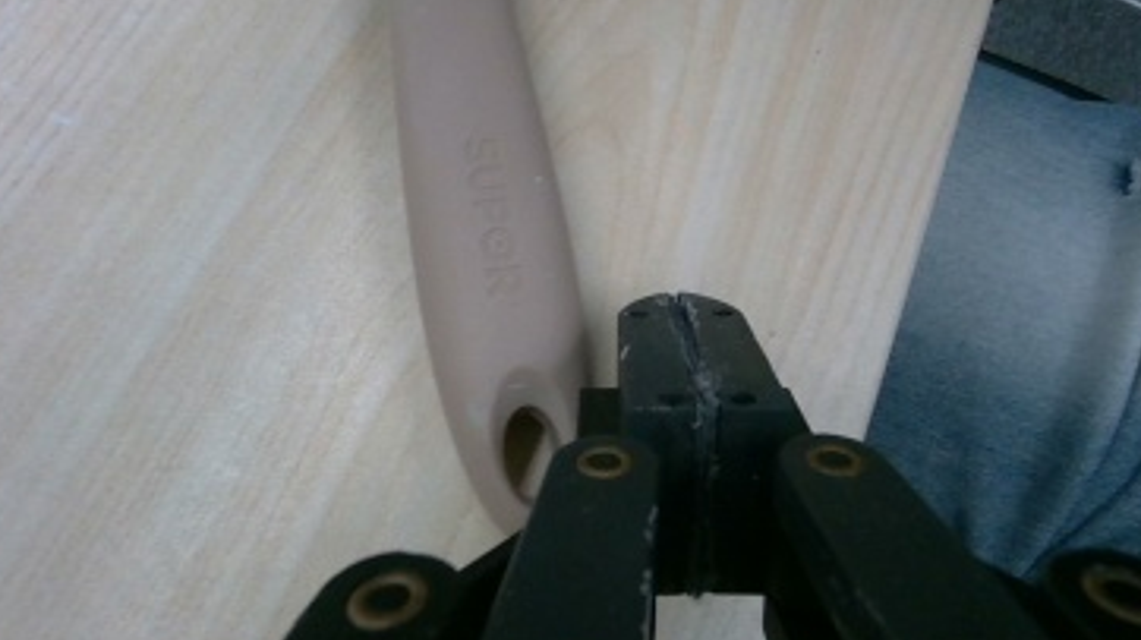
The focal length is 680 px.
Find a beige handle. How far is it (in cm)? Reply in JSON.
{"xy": [496, 288], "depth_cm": 10.6}
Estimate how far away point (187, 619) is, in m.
0.096
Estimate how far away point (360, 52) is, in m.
0.124
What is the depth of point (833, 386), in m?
0.121
